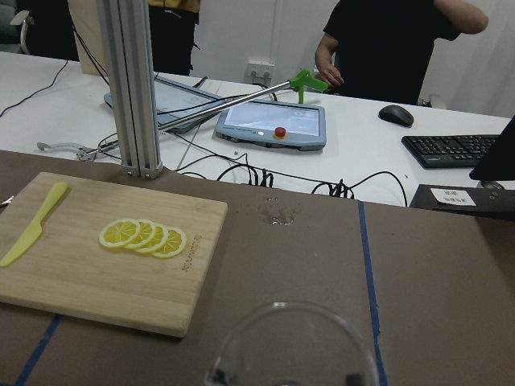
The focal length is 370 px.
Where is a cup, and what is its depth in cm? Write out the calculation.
Position in the image: (290, 343)
Opposite edges: (223, 343), (363, 343)
Span in the image = 363 - 223 = 140 px
True span ~ 17.3 cm
Distance = focal length * true span / span in the image = 370 * 17.3 / 140 = 45.7 cm
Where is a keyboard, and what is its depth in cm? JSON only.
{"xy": [442, 152], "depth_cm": 100.4}
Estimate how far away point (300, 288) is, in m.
0.520
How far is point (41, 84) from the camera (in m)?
1.152
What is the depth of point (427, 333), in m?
0.483
